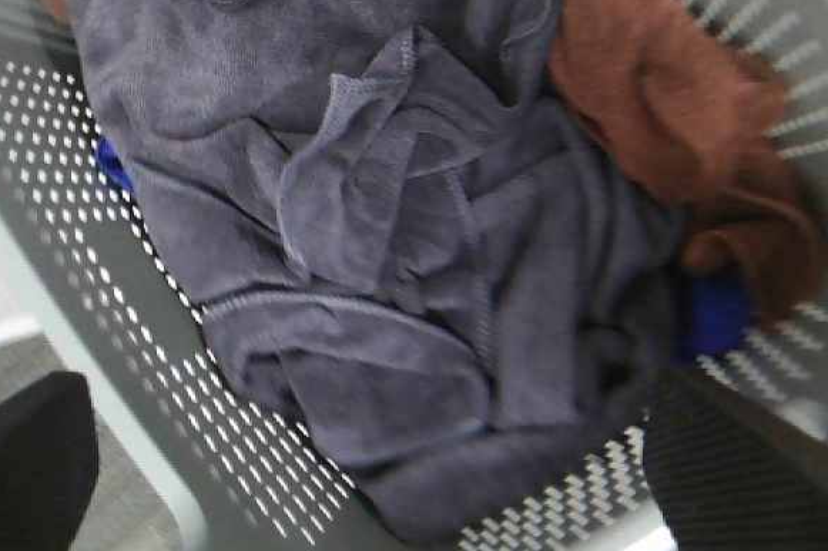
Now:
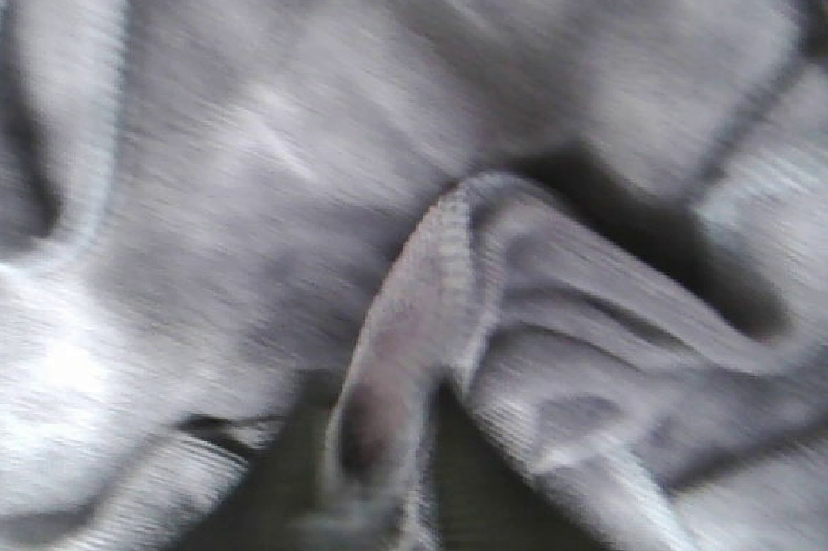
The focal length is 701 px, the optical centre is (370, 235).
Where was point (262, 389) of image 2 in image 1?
[288, 115]
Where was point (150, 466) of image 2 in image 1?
[230, 131]
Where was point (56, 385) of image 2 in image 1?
[195, 84]
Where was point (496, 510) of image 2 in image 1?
on the gripper
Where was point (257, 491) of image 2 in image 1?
on the gripper
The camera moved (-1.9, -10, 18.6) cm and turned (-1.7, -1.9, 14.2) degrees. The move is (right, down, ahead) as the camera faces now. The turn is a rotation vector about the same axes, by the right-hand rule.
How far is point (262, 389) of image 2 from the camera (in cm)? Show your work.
Match in image 1: (288, 115)
Lens distortion: small
With the camera's turn undone = (288, 115) rotated by (1.7, 1.9, -14.2) degrees = (281, 115)
Shift in y = 115 - 389 = -274 px
Pixels from centre = 115 - 235 = -120 px
Depth = (focal length * move down - pixels from centre * move ahead) / shift = (701 * (-10) - (-120) * 18.6) / (-274) = (-7010 - (-2232)) / (-274) = -4778 / (-274) = 17.4 cm
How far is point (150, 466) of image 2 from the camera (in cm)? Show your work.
Match in image 1: (230, 131)
Lens distortion: small
With the camera's turn undone = (230, 131) rotated by (1.7, 1.9, -14.2) degrees = (230, 145)
Shift in y = 145 - 466 = -321 px
Pixels from centre = 145 - 235 = -90 px
Depth = (focal length * move down - pixels from centre * move ahead) / shift = (701 * (-10) - (-90) * 18.6) / (-321) = (-7010 - (-1674)) / (-321) = -5336 / (-321) = 16.6 cm
